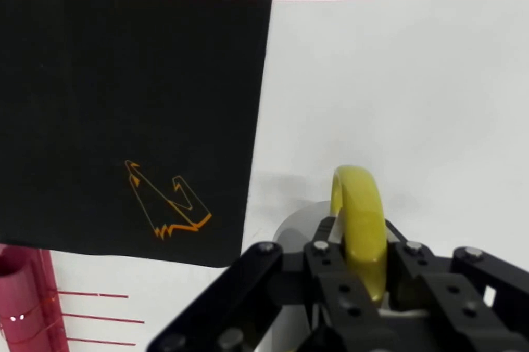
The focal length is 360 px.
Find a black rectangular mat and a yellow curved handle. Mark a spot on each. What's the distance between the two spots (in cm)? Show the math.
Black rectangular mat: pixel (102, 103), depth ≈ 20.9 cm
Yellow curved handle: pixel (359, 190), depth ≈ 15.1 cm
Offset in the image plane ≈ 14.7 cm
Depth offset = 20.9 - 15.1 = 5.8 cm
Distance = √(offset in the image plane² + depth offset²) = √(14.7² + 5.8²) = 15.8 cm
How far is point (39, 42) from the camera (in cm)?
19.3
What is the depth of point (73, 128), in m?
0.217
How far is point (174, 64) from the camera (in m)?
0.198
